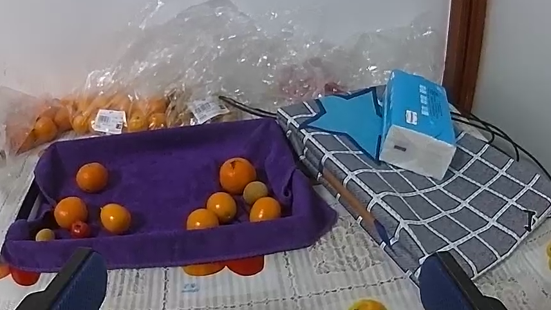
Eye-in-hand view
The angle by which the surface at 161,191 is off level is 2°.
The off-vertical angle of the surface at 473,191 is 78°.
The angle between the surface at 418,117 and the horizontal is 13°.
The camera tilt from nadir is 56°.
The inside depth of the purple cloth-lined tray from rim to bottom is 0.03 meters.
